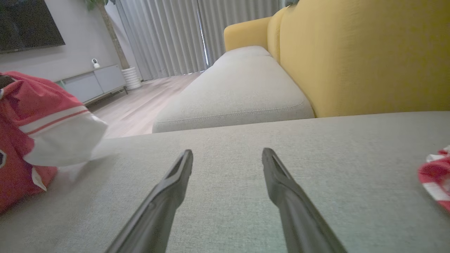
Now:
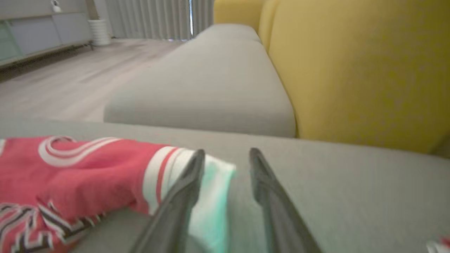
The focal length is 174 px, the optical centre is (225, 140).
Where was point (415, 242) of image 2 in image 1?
[415, 157]
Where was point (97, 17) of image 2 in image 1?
[128, 66]
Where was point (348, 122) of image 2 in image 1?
[358, 97]
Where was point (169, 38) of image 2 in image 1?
[189, 72]
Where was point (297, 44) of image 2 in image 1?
[301, 46]
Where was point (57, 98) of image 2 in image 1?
[105, 135]
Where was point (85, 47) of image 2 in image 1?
[121, 92]
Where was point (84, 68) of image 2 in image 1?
[123, 109]
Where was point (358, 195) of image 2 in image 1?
[364, 137]
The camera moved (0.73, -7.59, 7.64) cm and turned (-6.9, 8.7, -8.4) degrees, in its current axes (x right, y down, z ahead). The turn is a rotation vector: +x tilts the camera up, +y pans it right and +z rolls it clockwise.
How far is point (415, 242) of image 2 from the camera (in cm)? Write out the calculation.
In image 1: (415, 157)
Lens distortion: too large to triangulate
Estimated depth ≈ 15.9 cm
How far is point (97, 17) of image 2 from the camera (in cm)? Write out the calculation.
In image 1: (128, 66)
Lens distortion: too large to triangulate
Estimated depth ≈ 266.6 cm
